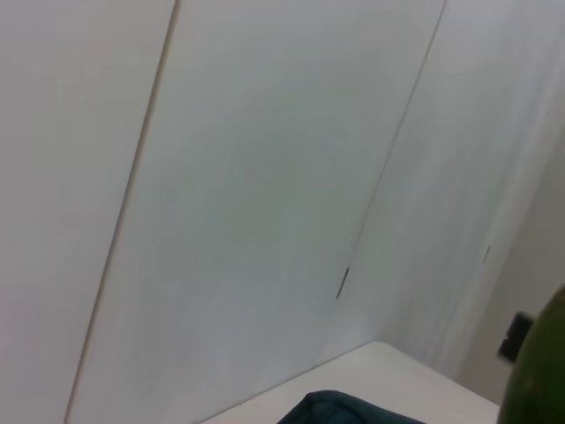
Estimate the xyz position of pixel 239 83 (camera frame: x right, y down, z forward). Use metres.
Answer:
(-0.026, -0.092, 0.376)

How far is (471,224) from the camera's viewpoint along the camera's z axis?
106.1 cm

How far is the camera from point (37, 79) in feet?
0.855

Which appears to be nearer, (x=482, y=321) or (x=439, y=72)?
(x=439, y=72)

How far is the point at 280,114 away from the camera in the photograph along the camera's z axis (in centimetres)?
42.8

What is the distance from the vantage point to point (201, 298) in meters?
0.444

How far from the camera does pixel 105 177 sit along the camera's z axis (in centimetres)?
31.6

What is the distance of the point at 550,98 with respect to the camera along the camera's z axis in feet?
3.914

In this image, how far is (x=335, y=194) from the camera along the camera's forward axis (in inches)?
21.97

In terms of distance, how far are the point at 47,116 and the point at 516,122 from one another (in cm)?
95.2

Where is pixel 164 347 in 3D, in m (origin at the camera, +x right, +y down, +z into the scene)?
(-0.090, 0.106, 0.432)

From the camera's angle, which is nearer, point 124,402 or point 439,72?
point 124,402

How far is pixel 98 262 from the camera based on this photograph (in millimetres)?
338

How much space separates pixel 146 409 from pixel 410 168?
1.427 feet

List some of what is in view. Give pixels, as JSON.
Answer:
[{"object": "cucumber", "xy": [540, 372]}]

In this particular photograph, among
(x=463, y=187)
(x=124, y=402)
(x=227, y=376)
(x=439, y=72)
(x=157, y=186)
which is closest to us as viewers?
(x=157, y=186)

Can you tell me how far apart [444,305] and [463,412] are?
1.345 ft

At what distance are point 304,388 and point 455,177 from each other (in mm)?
418
